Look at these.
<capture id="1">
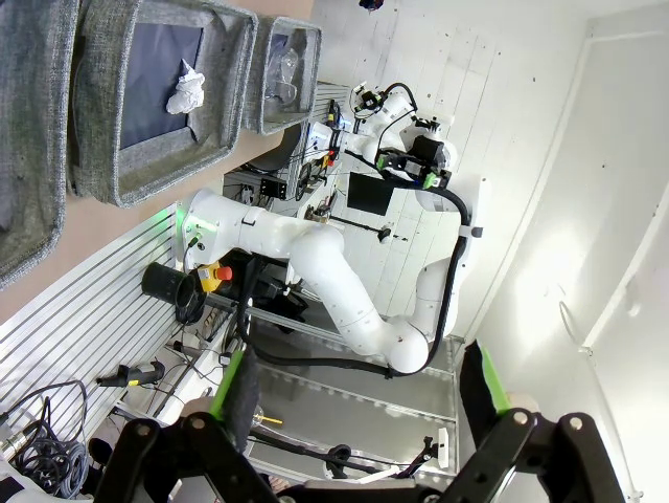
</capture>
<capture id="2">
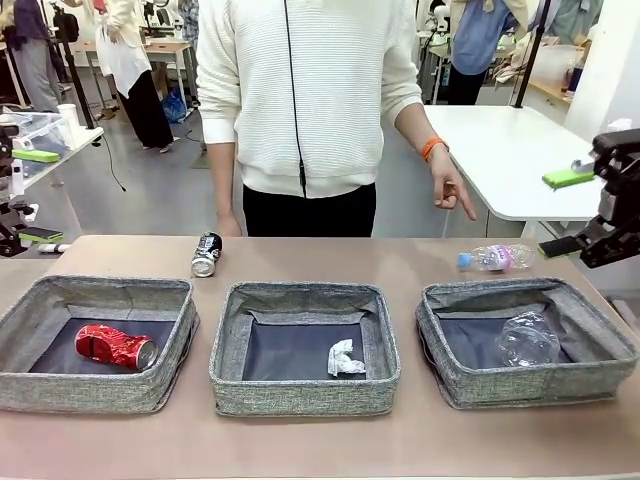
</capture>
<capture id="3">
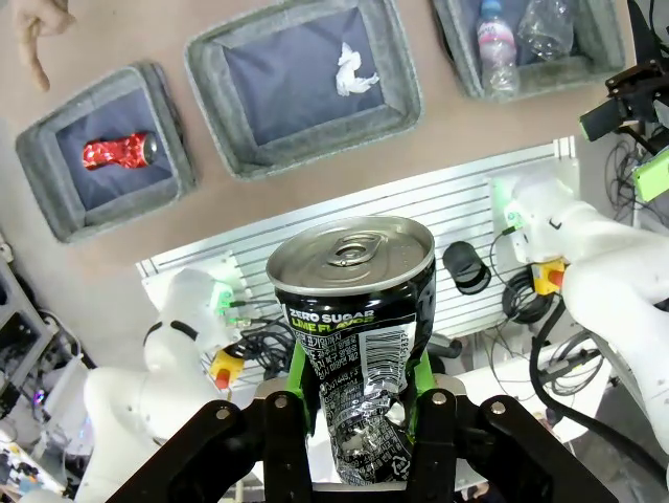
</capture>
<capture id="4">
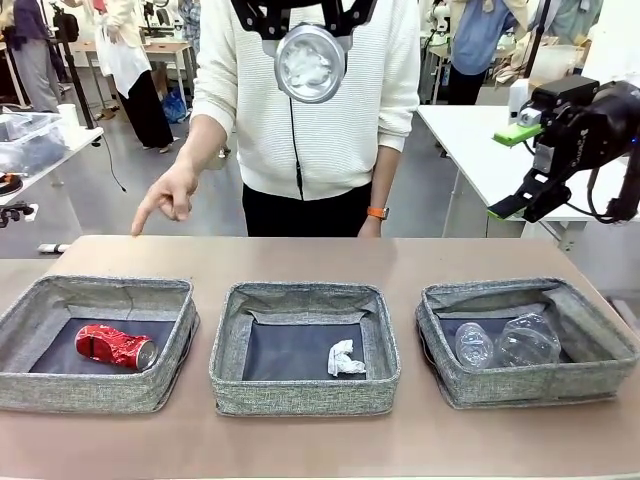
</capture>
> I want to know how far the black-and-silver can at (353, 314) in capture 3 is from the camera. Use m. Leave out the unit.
0.10
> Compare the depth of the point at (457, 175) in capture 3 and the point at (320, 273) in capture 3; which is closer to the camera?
point at (320, 273) in capture 3
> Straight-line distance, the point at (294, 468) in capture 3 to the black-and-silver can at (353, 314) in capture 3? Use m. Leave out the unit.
0.04
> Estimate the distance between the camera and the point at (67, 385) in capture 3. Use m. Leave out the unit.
1.77
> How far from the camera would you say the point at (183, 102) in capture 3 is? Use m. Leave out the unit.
0.52
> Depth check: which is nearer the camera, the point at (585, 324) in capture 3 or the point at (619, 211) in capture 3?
point at (585, 324) in capture 3
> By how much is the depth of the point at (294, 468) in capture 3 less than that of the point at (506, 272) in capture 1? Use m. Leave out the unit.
3.63
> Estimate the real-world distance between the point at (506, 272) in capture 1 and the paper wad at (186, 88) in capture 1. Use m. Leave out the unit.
3.83
